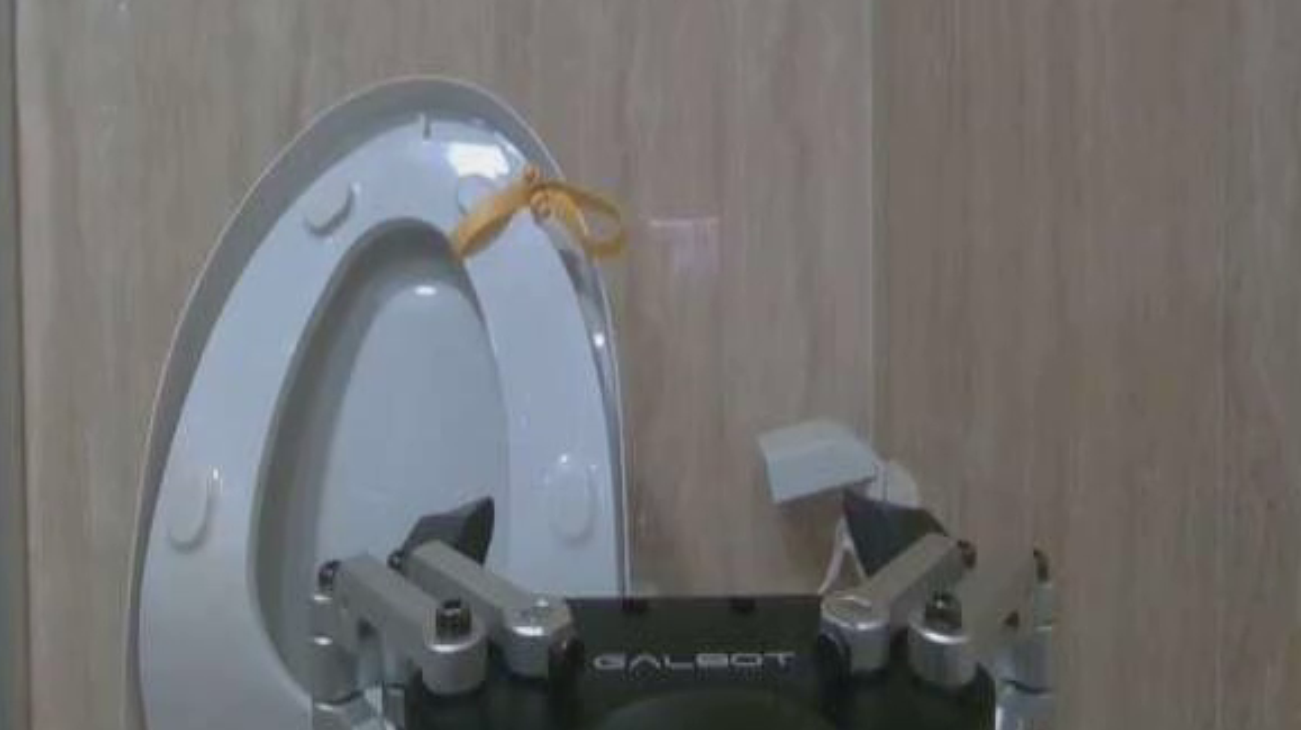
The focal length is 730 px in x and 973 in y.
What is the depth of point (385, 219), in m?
0.63
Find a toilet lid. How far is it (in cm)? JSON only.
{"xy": [365, 380], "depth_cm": 63.3}
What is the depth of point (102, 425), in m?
0.88
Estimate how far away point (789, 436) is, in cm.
82.3
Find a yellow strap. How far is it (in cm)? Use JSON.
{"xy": [560, 201], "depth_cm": 61.4}
